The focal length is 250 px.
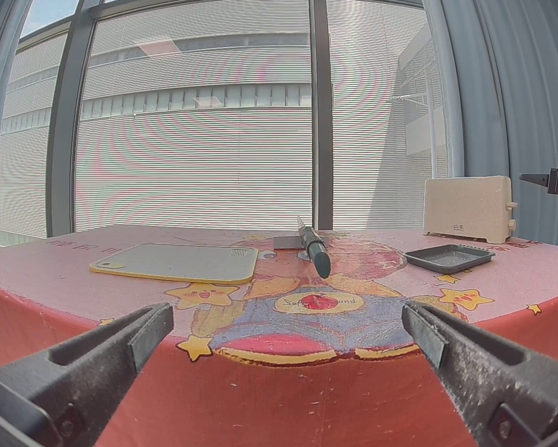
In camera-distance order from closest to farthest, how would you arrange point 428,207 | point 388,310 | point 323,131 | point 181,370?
point 181,370 → point 388,310 → point 428,207 → point 323,131

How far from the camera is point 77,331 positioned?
182mm

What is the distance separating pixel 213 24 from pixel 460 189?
1.323 m

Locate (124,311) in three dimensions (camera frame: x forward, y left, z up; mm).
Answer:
(220, 153, -92)

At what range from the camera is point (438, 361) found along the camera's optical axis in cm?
7.4

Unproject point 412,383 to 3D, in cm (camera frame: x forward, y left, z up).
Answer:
(17.4, -10.8, -13.6)

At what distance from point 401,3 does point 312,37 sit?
0.576 m

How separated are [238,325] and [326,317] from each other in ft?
0.267

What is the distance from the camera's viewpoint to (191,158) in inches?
42.13

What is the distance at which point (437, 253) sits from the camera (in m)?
0.413

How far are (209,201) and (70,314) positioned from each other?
0.926 metres

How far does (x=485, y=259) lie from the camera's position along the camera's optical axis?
34.0 cm

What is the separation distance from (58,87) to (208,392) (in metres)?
1.640

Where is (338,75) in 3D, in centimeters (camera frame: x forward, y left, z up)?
(98.3, -27.4, 66.7)

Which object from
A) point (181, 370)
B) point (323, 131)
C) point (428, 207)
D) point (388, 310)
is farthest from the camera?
point (323, 131)

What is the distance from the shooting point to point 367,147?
1017mm

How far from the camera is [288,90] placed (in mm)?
1009

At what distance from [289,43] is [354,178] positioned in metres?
0.720

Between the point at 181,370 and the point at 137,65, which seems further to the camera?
the point at 137,65

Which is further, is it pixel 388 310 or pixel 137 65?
pixel 137 65

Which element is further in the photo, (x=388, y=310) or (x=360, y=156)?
(x=360, y=156)

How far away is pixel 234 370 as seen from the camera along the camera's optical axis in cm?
17.3

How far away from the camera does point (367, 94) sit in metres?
0.992
